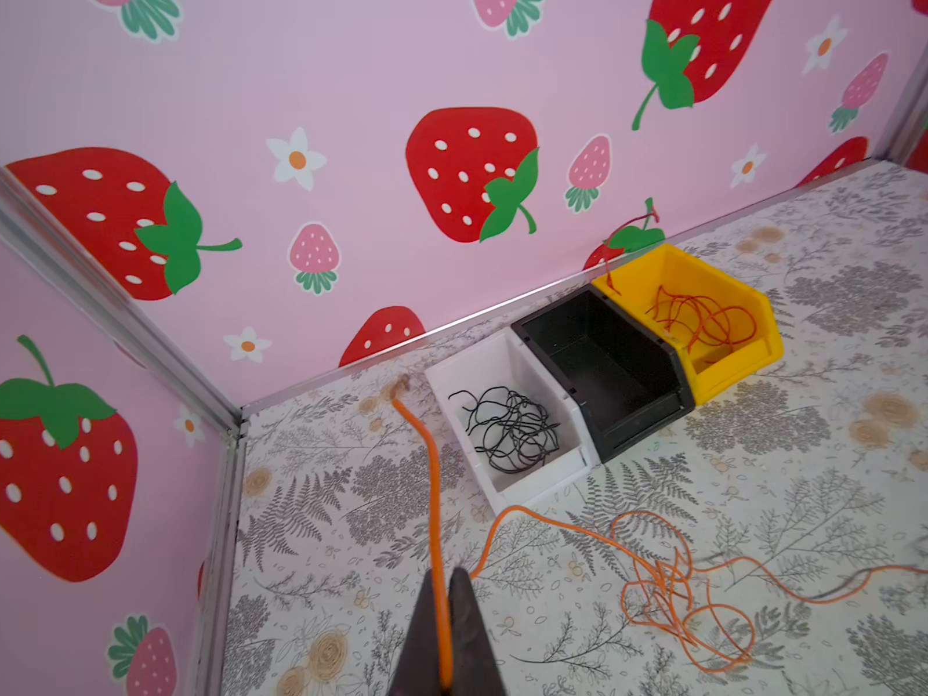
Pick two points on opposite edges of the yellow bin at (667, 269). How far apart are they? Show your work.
Real span ≈ 18.4 cm
Edge pixels: (648, 252), (751, 373)
Span in the image = √((751 − 648)² + (373 − 252)²) = 159 px
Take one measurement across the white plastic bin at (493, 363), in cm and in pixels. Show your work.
Real span ≈ 18.3 cm
Edge pixels: (475, 344), (552, 492)
Span in the image = √((552 − 475)² + (492 − 344)²) = 167 px
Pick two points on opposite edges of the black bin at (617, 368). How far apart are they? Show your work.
Real span ≈ 18.2 cm
Edge pixels: (565, 297), (655, 430)
Span in the image = √((655 − 565)² + (430 − 297)²) = 161 px
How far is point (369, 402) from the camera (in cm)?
57.3
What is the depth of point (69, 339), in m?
0.433
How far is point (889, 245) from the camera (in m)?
0.526
